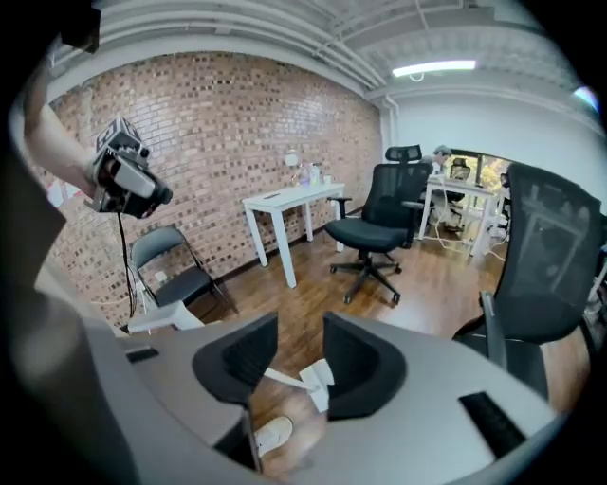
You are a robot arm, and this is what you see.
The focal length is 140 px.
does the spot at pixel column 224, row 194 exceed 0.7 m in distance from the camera Yes.
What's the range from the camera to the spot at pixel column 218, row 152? Somewhere near 105.9 cm.
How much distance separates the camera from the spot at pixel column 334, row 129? The depth is 181.9 cm.
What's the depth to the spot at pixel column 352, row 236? 83.5 cm or so.
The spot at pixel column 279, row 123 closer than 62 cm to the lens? No.
